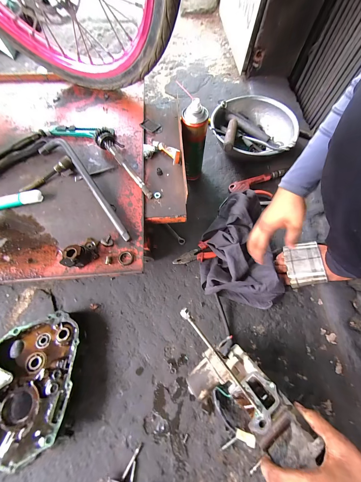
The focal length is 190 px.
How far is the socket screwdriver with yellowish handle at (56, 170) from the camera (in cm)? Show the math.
Edges: (20, 191), (68, 156)
Real span across the line of sight: about 12.6 cm
Apparent span = sqrt((68 - 20)^2 + (191 - 156)^2) = 59 px
Depth = focal length * real span / apparent span = 190 * 12.6 / 59 = 40.6 cm
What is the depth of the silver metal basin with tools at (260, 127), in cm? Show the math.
Edges: (210, 128), (299, 128)
Real span across the line of sight: about 29.1 cm
Apparent span = 299 - 210 = 89 px
Depth = focal length * real span / apparent span = 190 * 29.1 / 89 = 62.1 cm
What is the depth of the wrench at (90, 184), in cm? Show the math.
Edges: (41, 147), (130, 238)
Real span across the line of sight: about 26.6 cm
Apparent span = sqrt((130 - 41)^2 + (238 - 147)^2) = 127 px
Depth = focal length * real span / apparent span = 190 * 26.6 / 127 = 39.8 cm
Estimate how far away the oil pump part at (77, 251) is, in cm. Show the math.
Edges: (59, 262), (98, 247)
Real span across the line of sight: about 7.4 cm
Apparent span = sqrt((98 - 59)^2 + (262 - 247)^2) = 42 px
Depth = focal length * real span / apparent span = 190 * 7.4 / 42 = 33.5 cm
